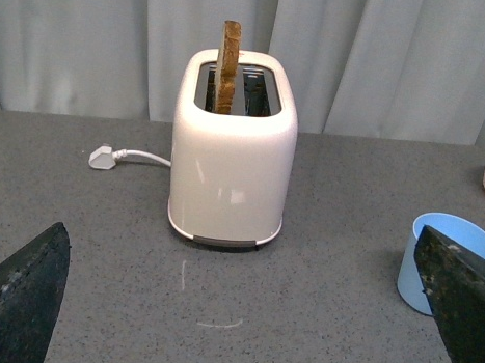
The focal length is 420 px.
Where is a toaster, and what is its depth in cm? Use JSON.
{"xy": [233, 163], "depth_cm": 40.7}
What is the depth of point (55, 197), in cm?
54.2
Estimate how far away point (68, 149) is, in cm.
63.8
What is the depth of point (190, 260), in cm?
46.4
